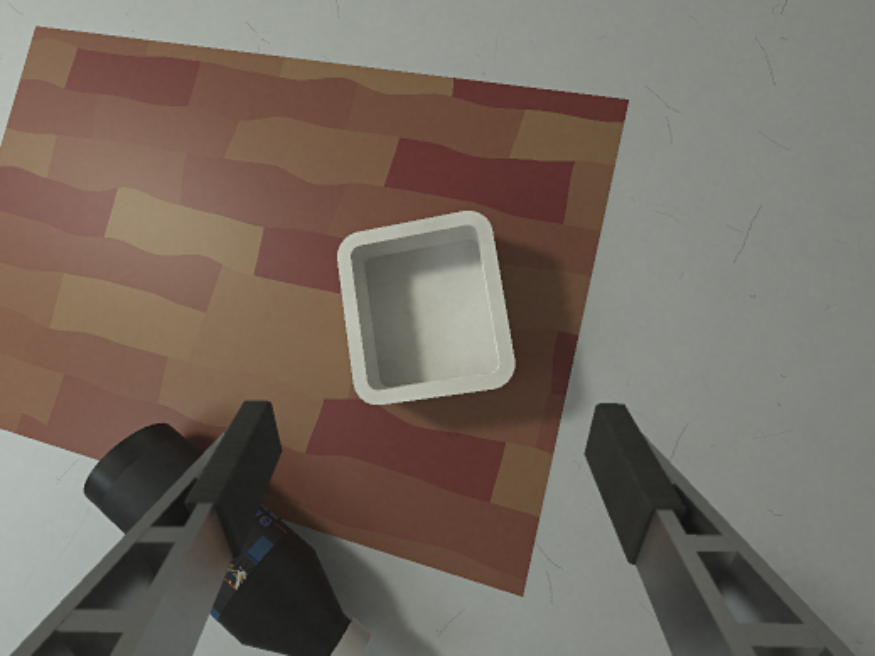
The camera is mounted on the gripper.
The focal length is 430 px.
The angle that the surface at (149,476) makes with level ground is 35°.
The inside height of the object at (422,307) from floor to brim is 1 in.
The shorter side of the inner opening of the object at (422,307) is 3 in.
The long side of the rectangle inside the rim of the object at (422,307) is 3 in.
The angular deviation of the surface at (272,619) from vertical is 65°.
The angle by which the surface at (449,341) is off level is 0°.
